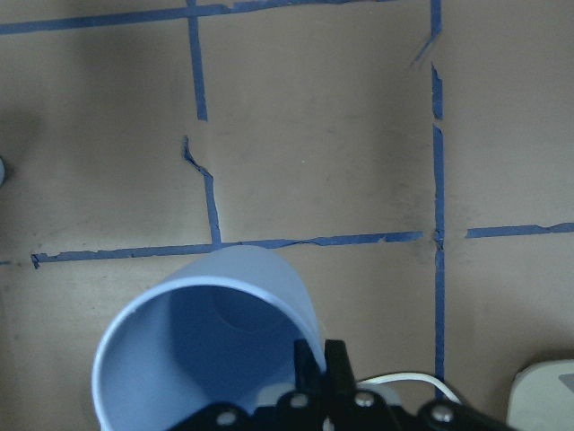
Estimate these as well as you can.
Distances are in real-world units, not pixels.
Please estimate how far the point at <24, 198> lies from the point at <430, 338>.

Roughly 46.3 cm.

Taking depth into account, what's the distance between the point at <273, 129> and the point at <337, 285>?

~17.8 cm

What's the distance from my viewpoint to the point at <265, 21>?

Maybe 40.2 cm.

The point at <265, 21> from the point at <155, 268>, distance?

27.9 cm

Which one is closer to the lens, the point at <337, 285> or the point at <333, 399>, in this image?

The point at <333, 399>, it seems.

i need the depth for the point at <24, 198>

It's 44.1 cm away.

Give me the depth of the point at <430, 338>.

About 45.4 cm from the camera.

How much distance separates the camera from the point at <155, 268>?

About 45.0 cm.

